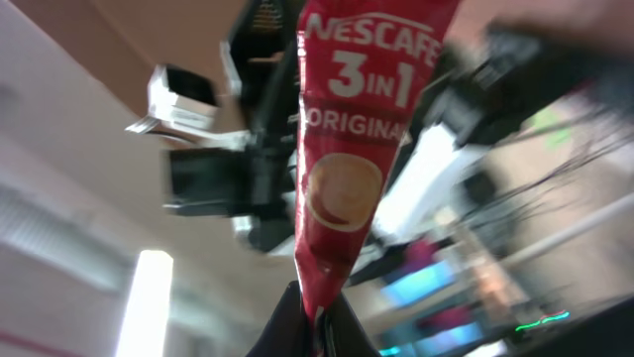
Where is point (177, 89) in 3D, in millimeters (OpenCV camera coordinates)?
(-98, -63, 231)

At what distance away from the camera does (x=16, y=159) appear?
1769mm

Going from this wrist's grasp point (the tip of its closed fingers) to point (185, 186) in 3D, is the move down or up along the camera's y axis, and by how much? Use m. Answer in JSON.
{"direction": "up", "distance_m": 0.026}

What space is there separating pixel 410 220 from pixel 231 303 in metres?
2.978

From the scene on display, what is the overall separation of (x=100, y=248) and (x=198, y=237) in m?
0.715

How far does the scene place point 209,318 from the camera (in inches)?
117.90

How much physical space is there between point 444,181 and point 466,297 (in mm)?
1936

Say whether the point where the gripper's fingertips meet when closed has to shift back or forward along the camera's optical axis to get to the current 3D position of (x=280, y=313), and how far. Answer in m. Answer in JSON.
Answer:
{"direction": "back", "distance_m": 0.025}

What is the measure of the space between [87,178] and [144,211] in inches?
16.36

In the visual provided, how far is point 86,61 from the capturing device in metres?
0.759

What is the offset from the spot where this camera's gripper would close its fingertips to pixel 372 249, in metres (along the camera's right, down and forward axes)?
(0.096, 0.082, 0.430)

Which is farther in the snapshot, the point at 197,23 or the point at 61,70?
the point at 61,70

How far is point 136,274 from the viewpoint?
219.0 centimetres

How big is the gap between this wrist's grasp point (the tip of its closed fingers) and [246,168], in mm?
231

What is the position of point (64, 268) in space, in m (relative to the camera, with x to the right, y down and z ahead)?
(-1.352, 0.491, 1.725)

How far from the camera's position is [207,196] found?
1.006 feet

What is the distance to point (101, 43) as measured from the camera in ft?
2.507

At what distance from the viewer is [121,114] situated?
196.8 centimetres

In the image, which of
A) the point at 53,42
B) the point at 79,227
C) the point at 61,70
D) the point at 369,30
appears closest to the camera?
the point at 369,30

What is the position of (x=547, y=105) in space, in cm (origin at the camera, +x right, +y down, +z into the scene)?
(26.3, -8.1, 35.9)

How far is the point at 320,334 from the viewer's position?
0.072m

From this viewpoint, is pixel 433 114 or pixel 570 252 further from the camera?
pixel 570 252

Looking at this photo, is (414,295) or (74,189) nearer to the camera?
(414,295)

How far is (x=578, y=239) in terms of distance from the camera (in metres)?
1.928

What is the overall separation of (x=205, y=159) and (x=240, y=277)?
112.00 inches

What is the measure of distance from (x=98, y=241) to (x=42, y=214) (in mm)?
370

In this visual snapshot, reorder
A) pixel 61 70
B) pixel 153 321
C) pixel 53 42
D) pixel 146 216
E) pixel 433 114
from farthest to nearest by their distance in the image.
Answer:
pixel 146 216, pixel 153 321, pixel 61 70, pixel 53 42, pixel 433 114
